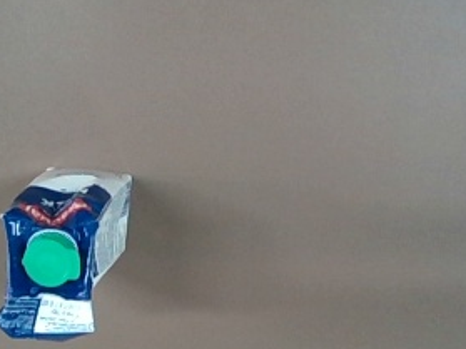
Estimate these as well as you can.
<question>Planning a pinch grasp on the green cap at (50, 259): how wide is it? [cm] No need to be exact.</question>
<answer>3 centimetres</answer>
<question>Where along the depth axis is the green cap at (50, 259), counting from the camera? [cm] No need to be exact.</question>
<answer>38 centimetres</answer>
